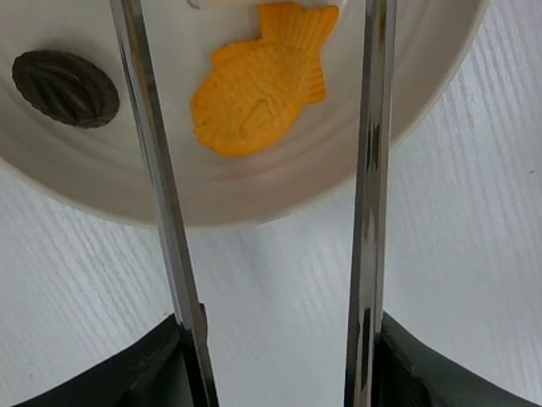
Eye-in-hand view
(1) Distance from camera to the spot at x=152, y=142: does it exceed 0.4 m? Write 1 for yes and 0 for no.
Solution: 0
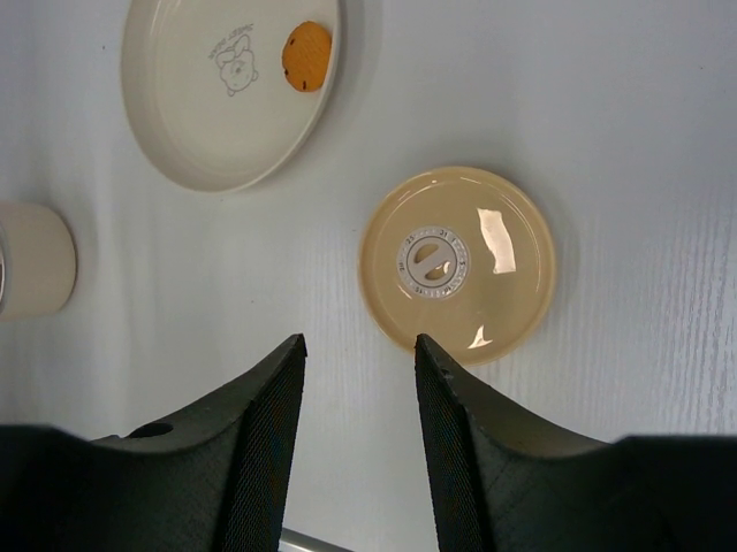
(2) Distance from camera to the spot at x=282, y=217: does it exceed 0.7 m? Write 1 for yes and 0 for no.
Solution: 0
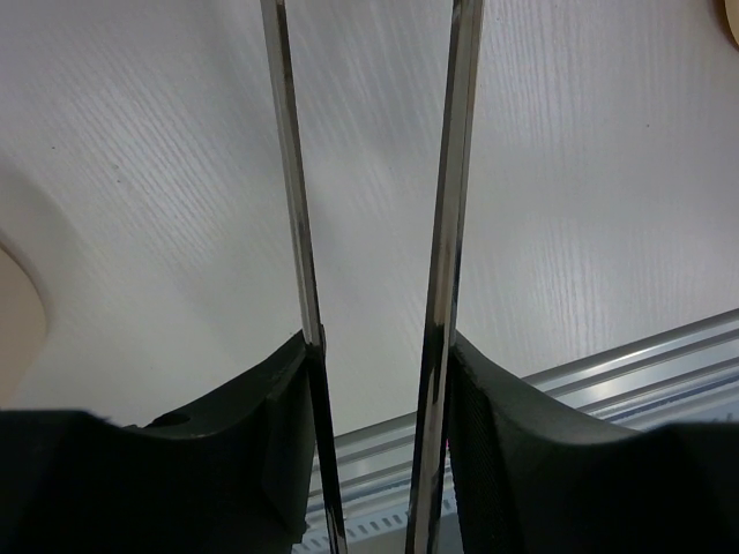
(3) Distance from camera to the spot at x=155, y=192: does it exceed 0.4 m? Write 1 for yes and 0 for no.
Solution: 0
